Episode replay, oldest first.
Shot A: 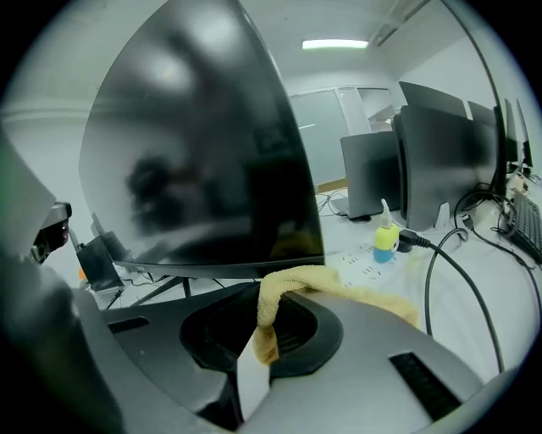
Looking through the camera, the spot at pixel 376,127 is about 1.89 metres away.
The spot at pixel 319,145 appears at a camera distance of 2.19 metres.
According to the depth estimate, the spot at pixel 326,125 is 2.04 metres from the camera.
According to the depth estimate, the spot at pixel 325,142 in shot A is 2.16 metres from the camera.
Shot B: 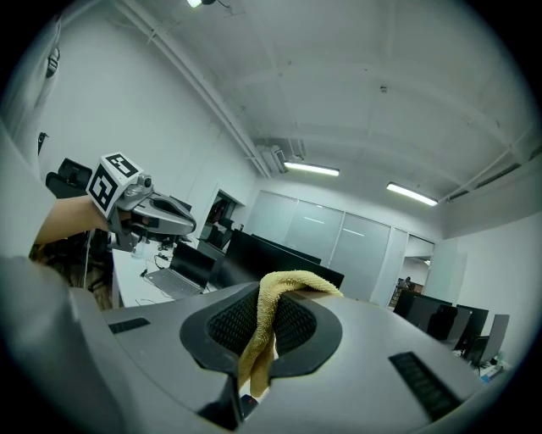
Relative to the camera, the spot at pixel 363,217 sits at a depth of 2.62 metres.
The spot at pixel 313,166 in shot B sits 2.45 metres from the camera.
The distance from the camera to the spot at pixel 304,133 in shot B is 2.42 metres.
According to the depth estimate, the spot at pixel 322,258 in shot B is 2.75 metres from the camera.
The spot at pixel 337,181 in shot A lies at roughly 1.85 metres from the camera.
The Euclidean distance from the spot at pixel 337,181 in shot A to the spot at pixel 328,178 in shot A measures 0.60 metres.
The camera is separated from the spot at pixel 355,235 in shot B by 2.61 metres.
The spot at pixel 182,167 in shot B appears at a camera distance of 1.86 metres.
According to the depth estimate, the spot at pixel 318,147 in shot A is 2.21 metres from the camera.
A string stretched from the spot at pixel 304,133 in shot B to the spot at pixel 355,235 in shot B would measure 2.54 metres.
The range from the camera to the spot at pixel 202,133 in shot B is 1.94 metres.
